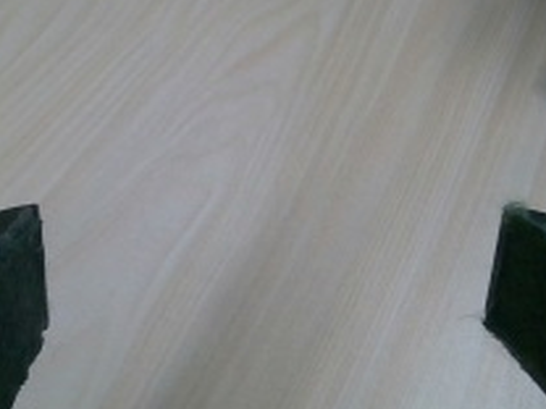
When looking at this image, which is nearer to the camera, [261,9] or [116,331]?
[116,331]

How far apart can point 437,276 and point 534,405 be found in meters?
0.06

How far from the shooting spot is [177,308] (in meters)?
0.22

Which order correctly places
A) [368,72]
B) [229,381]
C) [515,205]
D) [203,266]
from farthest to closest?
[368,72] → [515,205] → [203,266] → [229,381]

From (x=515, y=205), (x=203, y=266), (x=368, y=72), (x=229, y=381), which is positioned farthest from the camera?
(x=368, y=72)

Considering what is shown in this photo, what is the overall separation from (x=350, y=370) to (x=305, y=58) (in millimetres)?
158

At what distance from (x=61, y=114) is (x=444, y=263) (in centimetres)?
18.3

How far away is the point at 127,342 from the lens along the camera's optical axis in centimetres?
21.0

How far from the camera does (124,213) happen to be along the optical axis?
0.775 feet

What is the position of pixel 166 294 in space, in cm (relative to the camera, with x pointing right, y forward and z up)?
(-4.2, 22.1, -3.6)

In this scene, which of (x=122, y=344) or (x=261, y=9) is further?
(x=261, y=9)

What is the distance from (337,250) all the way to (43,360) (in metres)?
0.12

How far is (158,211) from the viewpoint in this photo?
23.9 centimetres

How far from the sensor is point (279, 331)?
0.22 m

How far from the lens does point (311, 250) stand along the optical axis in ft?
0.79

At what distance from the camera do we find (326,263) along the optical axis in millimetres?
238

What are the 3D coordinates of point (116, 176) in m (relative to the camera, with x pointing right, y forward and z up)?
(-0.069, 0.244, 0.012)

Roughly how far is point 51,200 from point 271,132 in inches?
4.11

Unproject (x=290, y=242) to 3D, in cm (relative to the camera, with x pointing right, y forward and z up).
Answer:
(0.6, 24.0, -1.6)

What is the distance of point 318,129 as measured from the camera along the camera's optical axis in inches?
10.73

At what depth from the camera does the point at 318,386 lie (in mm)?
212

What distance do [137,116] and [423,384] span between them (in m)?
0.17

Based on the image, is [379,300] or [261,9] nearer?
[379,300]
